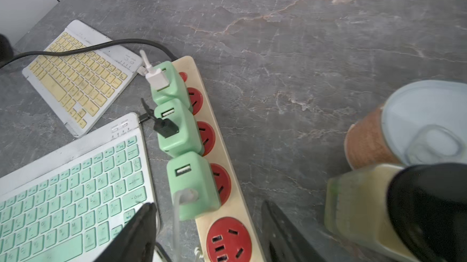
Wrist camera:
Q: How far left or right of the fingertips is the power strip? Roughly is fine.
A: 2 cm right
Q: For alignment with the mint keyboard near (61, 219), how should the TCP move across and up or down in its own frame? Roughly is fine.
A: 18 cm left and 12 cm down
Q: lateral offset of the larger yellow-keyed keyboard near (83, 80) from the end effector's fingertips. Roughly is fine.
A: 22 cm left
Q: If the end effector travels 17 cm straight along where it's pointed, does it stop short of the larger yellow-keyed keyboard near (83, 80)? Write 1 for yes and 0 for no.
A: 1
Q: gripper pushed 20 cm where it points... still short of the mint keyboard near (61, 219)? Write 1 for yes and 0 for no.
A: 0
Q: Measure how far the green charger near (189, 170) is from the gripper's fingertips. Roughly is fine.
A: 4 cm
